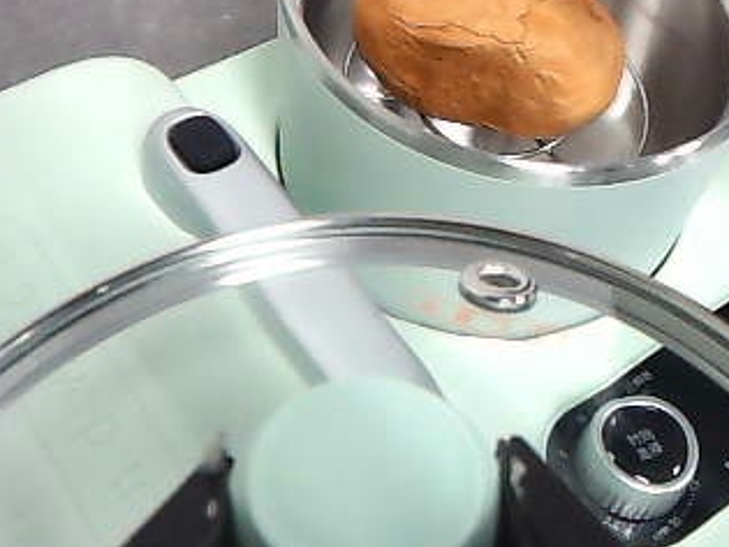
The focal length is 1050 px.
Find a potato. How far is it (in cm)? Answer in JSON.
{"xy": [489, 28], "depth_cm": 32.8}
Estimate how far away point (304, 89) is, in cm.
31.4
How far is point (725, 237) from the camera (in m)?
0.382
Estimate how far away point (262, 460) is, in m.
0.112
